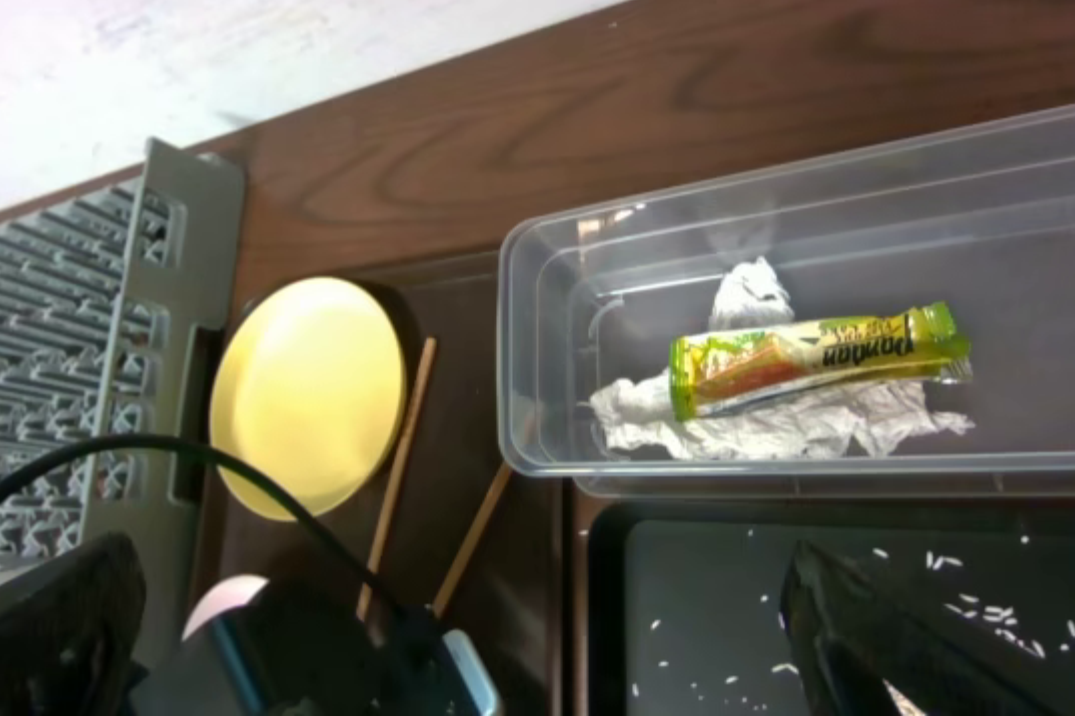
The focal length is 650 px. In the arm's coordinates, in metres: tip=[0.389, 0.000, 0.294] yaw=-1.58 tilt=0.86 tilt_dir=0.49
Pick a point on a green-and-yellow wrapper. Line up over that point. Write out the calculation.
Green-and-yellow wrapper: at (751, 365)
Spot straight below the gripper: (725, 565)
Gap right in the picture ~ 0.027 m
Gap up in the picture ~ 0.099 m
Picture right, in the arm's axes = (cos(yaw), sin(yaw)) = (cos(-1.58), sin(-1.58)) = (-0.009, -1.000)
Picture up, in the arm's axes = (-sin(yaw), cos(yaw)) = (1.000, -0.009)
Move = gap right * picture right + gap up * picture up = 0.027 * (-0.009, -1.000) + 0.099 * (1.000, -0.009) = (0.099, -0.028) m
Goal = tip + move = (0.389, 0.000) + (0.099, -0.028) = (0.488, -0.028) m
Distance to move = sqrt(0.099**2 + (-0.028)**2) = 0.103 m
Already lined up (within 0.02 m)? 0.103 >= 0.02, so no
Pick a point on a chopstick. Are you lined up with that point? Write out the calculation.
Chopstick: at (431, 345)
Spot straight below the gripper: (725, 565)
Gap right in the picture ~ -0.182 m
Gap up in the picture ~ 0.148 m
Picture right, in the arm's axes = (cos(yaw), sin(yaw)) = (cos(-1.58), sin(-1.58)) = (-0.009, -1.000)
Picture up, in the arm's axes = (-sin(yaw), cos(yaw)) = (1.000, -0.009)
Move = gap right * picture right + gap up * picture up = -0.182 * (-0.009, -1.000) + 0.148 * (1.000, -0.009) = (0.150, 0.181) m
Goal = tip + move = (0.389, 0.000) + (0.150, 0.181) = (0.539, 0.181) m
Distance to move = sqrt(0.150**2 + 0.181**2) = 0.235 m
Lined up (within 0.02 m)? 0.235 >= 0.02, so no
